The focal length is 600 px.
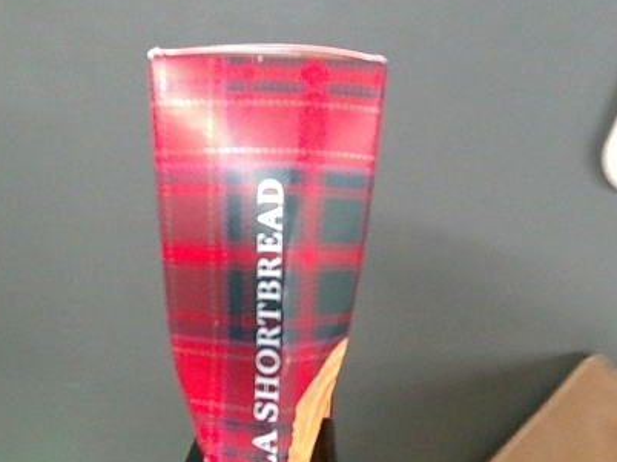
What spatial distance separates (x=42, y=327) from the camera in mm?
569

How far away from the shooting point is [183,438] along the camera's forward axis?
0.597 meters

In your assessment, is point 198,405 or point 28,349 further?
point 28,349

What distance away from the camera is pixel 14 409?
1.946 feet

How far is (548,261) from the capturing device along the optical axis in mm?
538

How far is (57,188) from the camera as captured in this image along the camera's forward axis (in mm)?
533

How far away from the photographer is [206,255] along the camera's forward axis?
9.9 centimetres

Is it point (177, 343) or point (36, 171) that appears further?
point (36, 171)

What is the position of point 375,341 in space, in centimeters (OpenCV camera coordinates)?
(6.3, 10.5, 56.3)

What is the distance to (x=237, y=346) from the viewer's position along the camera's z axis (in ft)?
0.333

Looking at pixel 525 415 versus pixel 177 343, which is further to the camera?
pixel 525 415

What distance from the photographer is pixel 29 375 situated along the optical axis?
58.3 centimetres

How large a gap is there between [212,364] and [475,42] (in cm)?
45.4

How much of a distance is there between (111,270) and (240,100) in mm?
494

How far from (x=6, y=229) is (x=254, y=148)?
52.5 cm

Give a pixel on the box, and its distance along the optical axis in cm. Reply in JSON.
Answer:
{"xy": [267, 336], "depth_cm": 10.1}

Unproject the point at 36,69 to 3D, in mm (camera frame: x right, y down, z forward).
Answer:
(-231, -136, 507)

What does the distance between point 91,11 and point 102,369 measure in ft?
1.079
